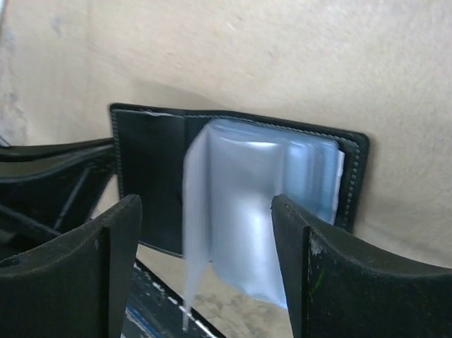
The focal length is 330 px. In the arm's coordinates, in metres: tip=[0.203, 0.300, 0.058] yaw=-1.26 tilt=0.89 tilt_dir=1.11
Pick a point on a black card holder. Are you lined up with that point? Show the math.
Black card holder: pixel (154, 137)
Spot straight below the gripper: (237, 186)
Gap right in the picture ≈ -0.063 m
Gap up in the picture ≈ 0.016 m
Picture right, in the arm's axes = (cos(yaw), sin(yaw)) = (cos(-1.26), sin(-1.26)) = (0.306, -0.952)
Picture up, in the arm's axes = (-sin(yaw), cos(yaw)) = (0.952, 0.306)
Move = gap right × picture right + gap up × picture up = -0.063 × (0.306, -0.952) + 0.016 × (0.952, 0.306) = (-0.004, 0.065) m
Goal = tip + move = (0.203, 0.300) + (-0.004, 0.065) = (0.199, 0.365) m
Distance to move = √((-0.004)² + 0.065²) = 0.065 m
Lined up (within 0.02 m)? 0.065 ≥ 0.02, so no
